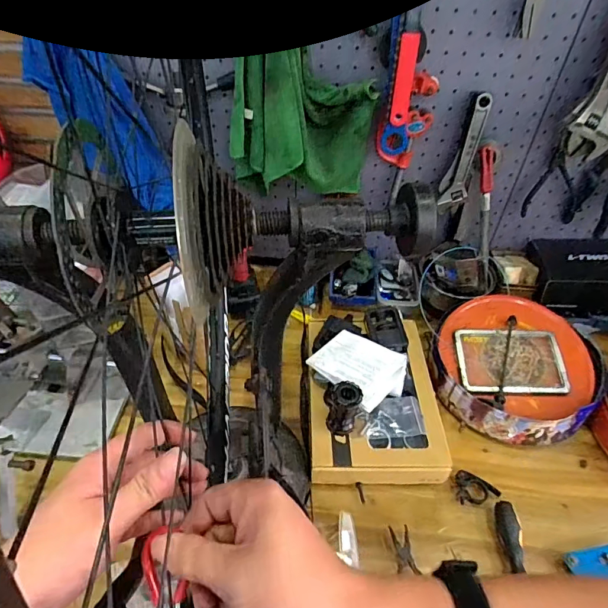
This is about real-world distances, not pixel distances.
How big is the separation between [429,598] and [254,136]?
73.6 cm

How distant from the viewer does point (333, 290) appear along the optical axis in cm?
96.6

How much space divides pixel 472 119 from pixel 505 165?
0.141 metres

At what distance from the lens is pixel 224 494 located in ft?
0.921

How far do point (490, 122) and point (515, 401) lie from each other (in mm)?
506

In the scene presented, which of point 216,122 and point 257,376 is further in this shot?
point 216,122

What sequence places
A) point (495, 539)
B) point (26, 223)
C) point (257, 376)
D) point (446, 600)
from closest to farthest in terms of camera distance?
point (446, 600) < point (26, 223) < point (257, 376) < point (495, 539)

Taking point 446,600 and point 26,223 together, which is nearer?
point 446,600

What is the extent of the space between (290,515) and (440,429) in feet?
1.693

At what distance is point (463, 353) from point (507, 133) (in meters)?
0.416

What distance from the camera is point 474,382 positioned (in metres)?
0.786

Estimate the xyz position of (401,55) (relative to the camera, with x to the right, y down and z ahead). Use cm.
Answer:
(15.4, -39.4, 67.6)

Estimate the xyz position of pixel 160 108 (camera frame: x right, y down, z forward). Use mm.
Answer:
(-274, -373, 815)

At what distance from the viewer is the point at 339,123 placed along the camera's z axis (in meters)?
0.757

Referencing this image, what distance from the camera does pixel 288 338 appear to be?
934 mm

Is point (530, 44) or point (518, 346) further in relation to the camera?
point (518, 346)

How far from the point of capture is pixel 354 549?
62.6 cm

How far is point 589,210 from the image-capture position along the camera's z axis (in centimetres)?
85.8

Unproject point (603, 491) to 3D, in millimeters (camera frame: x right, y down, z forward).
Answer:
(507, 317, 723)

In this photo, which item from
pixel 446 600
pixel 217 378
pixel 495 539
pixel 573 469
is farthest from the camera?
pixel 573 469

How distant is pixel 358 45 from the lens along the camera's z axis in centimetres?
72.6

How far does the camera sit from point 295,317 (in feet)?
3.094

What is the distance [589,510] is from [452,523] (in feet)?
0.777
